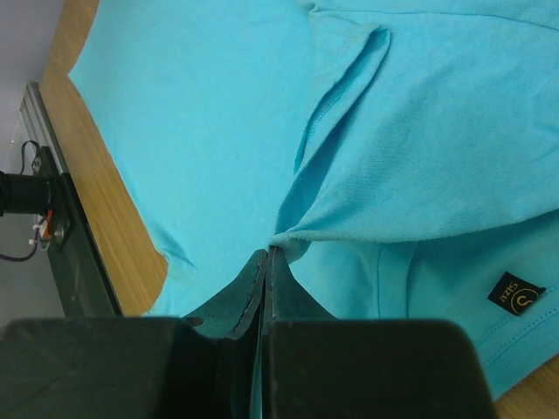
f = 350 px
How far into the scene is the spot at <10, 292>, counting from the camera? Relative to the camera, the spot at <10, 292> sits at a depth of 60.4 centimetres.
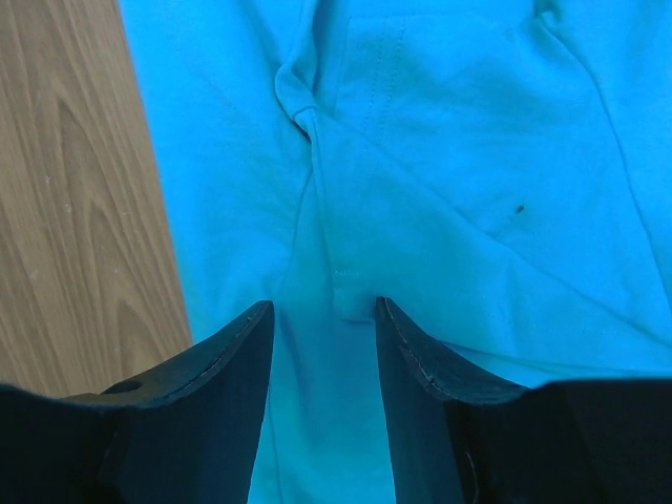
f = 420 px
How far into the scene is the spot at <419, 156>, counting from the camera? Relative to the camera, the spot at <419, 156> sits at a depth of 15.3 centimetres.
